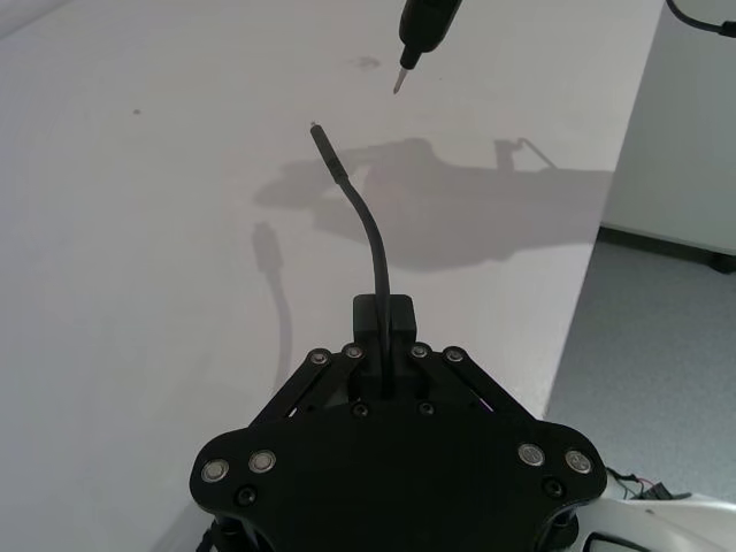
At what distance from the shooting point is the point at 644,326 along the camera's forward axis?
3.767 feet

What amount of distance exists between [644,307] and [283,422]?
1303mm

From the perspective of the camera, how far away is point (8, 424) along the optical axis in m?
0.20

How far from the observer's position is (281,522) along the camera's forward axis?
8.7 centimetres

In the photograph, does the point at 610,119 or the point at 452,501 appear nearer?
the point at 452,501

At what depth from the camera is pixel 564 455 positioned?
10.0 cm

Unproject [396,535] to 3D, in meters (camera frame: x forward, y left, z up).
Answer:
(0.084, -0.005, -0.047)

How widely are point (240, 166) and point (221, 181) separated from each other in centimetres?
1.7

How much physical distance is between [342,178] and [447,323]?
0.377 ft

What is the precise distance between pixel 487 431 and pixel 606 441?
1064 millimetres

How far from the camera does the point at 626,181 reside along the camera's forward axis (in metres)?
1.14

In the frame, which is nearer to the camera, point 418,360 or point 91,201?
point 418,360

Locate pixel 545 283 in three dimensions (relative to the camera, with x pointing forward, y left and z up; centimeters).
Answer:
(24.8, -9.7, -0.1)

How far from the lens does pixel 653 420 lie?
3.330 ft

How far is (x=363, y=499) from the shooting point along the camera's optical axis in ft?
0.30

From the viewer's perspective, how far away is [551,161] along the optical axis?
30.1 cm

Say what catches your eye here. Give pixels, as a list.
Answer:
- data cable (374, 246)

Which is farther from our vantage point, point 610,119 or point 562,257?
point 610,119
